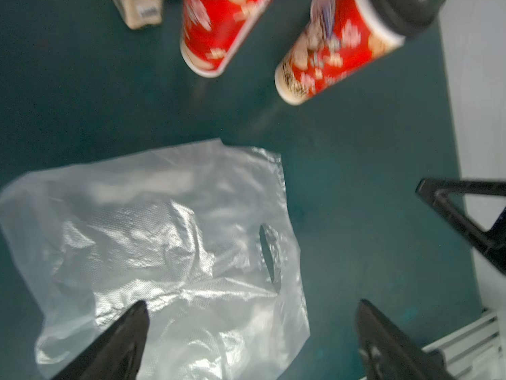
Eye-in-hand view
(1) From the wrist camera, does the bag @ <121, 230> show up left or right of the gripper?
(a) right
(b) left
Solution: (b)
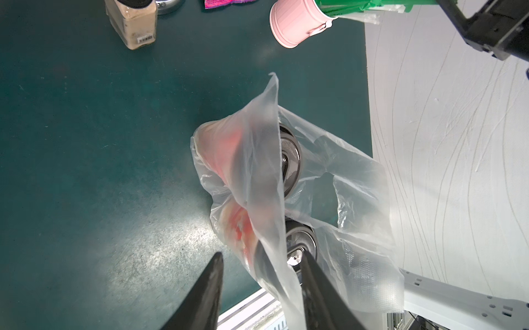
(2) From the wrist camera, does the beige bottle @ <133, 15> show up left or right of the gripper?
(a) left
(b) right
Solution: (a)
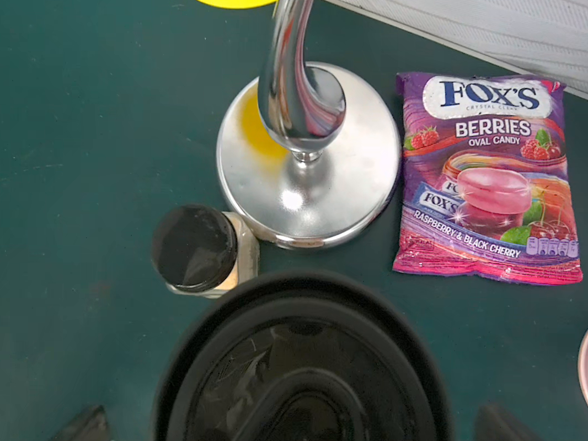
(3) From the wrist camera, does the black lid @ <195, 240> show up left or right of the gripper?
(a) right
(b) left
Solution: (b)
